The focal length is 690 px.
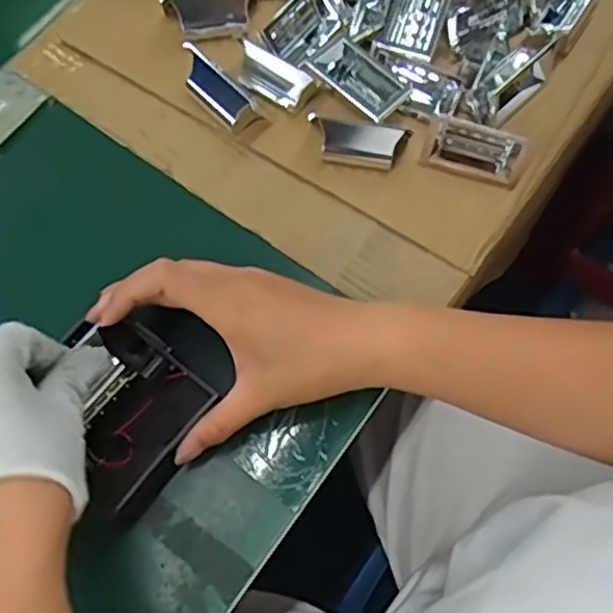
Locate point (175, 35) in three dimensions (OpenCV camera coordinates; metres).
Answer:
(-0.090, -0.186, 0.485)

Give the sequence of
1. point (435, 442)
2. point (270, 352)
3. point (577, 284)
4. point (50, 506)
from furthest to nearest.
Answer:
point (577, 284)
point (435, 442)
point (270, 352)
point (50, 506)

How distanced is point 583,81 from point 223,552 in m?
0.397

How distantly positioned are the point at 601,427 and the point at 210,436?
20.9cm

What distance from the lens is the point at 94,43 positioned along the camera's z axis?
0.484 metres

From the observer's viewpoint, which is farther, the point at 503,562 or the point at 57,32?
the point at 57,32

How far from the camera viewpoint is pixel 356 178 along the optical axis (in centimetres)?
45.1

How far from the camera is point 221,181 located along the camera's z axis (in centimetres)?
45.6

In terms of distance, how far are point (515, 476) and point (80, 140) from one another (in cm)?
40.8

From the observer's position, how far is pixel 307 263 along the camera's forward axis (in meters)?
0.441

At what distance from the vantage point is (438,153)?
465 millimetres

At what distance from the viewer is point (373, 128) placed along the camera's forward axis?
44.5cm

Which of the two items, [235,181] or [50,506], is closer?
[50,506]

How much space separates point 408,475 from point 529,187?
27.1 cm

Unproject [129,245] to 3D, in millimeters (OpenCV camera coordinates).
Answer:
(-112, -38, 443)

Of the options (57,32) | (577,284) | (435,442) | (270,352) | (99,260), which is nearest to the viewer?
(270,352)

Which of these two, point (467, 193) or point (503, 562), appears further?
point (467, 193)

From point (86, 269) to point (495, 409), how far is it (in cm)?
26.2

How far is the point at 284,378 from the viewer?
0.363m

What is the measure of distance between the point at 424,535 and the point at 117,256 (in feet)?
1.127

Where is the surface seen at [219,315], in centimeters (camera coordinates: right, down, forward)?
(-4.4, 0.5, 35.6)

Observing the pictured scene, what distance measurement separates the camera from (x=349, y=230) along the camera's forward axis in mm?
444

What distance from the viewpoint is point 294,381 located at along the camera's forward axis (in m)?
0.363
